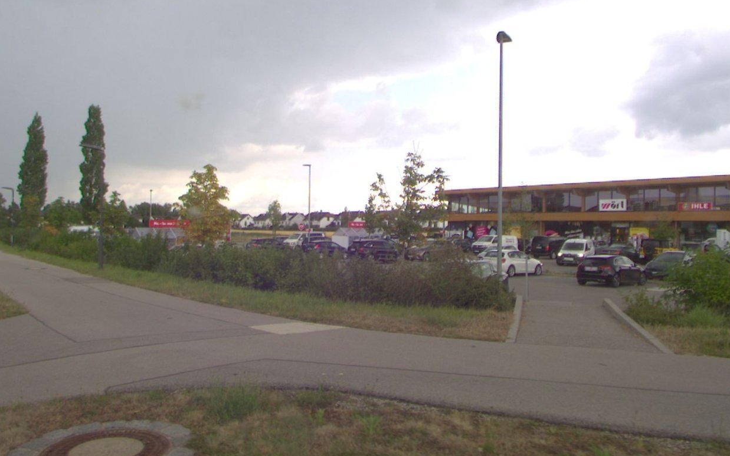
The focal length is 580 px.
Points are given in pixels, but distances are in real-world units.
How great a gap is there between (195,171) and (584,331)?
67.6ft

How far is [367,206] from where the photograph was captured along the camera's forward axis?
157ft

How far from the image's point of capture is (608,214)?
66.5 metres

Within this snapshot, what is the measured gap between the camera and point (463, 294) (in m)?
11.3

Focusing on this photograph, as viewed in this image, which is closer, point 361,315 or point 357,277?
point 361,315

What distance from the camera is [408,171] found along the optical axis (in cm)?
1520

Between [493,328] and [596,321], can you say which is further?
[596,321]

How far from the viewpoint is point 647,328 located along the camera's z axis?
8.86 metres

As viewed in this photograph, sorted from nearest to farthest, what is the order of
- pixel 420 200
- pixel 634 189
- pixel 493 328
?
pixel 493 328, pixel 420 200, pixel 634 189

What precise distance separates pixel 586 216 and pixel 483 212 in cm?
1496

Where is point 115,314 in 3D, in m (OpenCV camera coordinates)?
(-3.98, 1.33, 9.06)

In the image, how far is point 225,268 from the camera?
19.0 m

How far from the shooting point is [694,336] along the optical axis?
7953mm

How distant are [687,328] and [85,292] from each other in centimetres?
1154

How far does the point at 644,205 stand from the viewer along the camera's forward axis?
233 feet

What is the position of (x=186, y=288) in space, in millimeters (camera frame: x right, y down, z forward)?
(-4027, 1308, 12880)

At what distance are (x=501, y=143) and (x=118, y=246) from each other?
19.8 m

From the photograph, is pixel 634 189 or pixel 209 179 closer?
pixel 209 179

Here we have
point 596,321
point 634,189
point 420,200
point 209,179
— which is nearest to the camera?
point 596,321

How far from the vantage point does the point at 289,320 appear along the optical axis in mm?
9195

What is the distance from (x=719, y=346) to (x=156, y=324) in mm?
7410

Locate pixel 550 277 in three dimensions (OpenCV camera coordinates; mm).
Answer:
(10433, 2679, 33537)

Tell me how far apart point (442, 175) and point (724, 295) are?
7.06 metres
